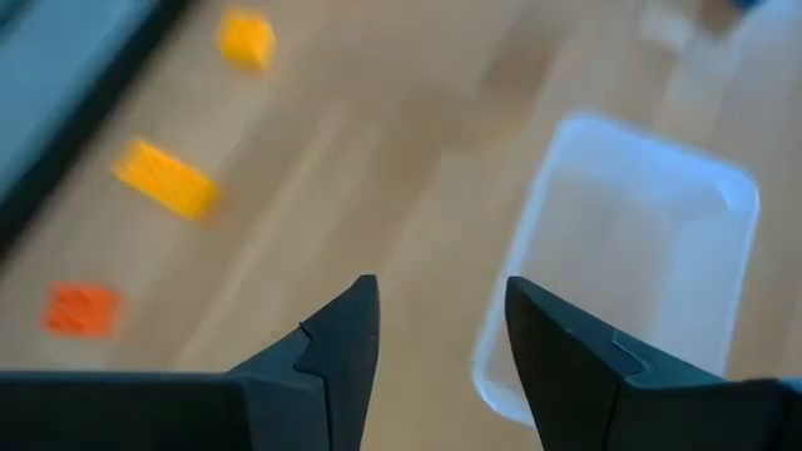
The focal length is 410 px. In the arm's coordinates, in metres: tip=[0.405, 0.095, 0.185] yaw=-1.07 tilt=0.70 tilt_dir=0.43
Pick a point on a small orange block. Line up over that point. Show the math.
Small orange block: pixel (79, 315)
Where the gripper would land: (404, 349)
Error right in the image ≈ -0.212 m
Error up in the image ≈ 0.019 m
Image right, in the arm's axes = (cos(yaw), sin(yaw)) = (cos(-1.07), sin(-1.07)) = (0.480, -0.877)
Image up, in the arm's axes = (-sin(yaw), cos(yaw)) = (0.877, 0.480)
Move = error right × image right + error up × image up = -0.212 × (0.480, -0.877) + 0.019 × (0.877, 0.480) = (-0.085, 0.195) m
New position = tip + move = (0.405, 0.095) + (-0.085, 0.195) = (0.320, 0.290) m
Distance to move = √((-0.085)² + 0.195²) = 0.213 m
Lined up before the move (within 0.02 m)? 0.213 ≥ 0.02, so no
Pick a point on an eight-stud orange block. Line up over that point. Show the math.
Eight-stud orange block: pixel (148, 169)
Where the gripper would land: (404, 349)
Error right in the image ≈ -0.181 m
Error up in the image ≈ 0.119 m
Image right, in the arm's axes = (cos(yaw), sin(yaw)) = (cos(-1.07), sin(-1.07)) = (0.480, -0.877)
Image up, in the arm's axes = (-sin(yaw), cos(yaw)) = (0.877, 0.480)
Move = error right × image right + error up × image up = -0.181 × (0.480, -0.877) + 0.119 × (0.877, 0.480) = (0.017, 0.216) m
New position = tip + move = (0.405, 0.095) + (0.017, 0.216) = (0.422, 0.311) m
Distance to move = √(0.017² + 0.216²) = 0.217 m
Lined up before the move (within 0.02 m)? 0.217 ≥ 0.02, so no
